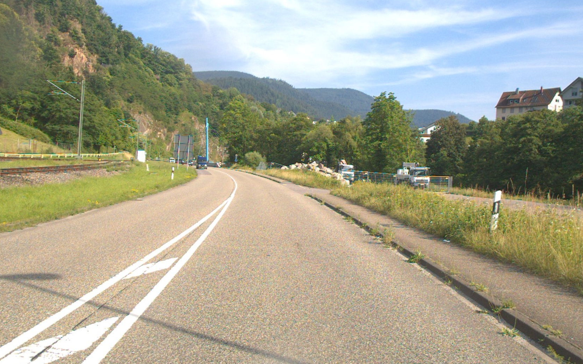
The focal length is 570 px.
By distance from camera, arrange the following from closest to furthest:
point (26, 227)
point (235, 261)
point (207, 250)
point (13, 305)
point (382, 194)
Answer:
point (13, 305) < point (235, 261) < point (207, 250) < point (26, 227) < point (382, 194)

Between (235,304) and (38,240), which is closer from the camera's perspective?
(235,304)

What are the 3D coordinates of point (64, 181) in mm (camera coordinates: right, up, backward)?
(-11295, 16, -28333)

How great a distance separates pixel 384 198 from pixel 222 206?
6450mm

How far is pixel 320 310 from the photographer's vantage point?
6320mm

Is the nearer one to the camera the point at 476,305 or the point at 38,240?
the point at 476,305

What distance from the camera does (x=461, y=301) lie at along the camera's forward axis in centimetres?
684

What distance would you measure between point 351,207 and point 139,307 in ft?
53.5

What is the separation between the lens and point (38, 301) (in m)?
6.57

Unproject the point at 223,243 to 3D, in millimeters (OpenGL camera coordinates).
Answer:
(-1432, -1226, -11919)

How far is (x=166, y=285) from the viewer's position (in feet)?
24.8

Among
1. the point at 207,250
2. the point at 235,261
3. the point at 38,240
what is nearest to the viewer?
the point at 235,261

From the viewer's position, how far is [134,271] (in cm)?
852

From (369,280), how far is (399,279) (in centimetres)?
47

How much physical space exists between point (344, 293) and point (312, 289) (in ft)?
1.42

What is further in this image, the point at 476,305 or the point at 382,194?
the point at 382,194

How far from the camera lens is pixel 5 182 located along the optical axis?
22.4 meters

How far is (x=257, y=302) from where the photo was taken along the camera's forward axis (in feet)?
21.7

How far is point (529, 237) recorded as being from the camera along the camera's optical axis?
10011mm

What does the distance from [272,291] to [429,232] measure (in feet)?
23.8

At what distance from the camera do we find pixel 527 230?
10424mm

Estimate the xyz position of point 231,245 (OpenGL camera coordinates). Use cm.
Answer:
(-122, -123, -1162)

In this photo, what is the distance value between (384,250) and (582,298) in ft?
15.4
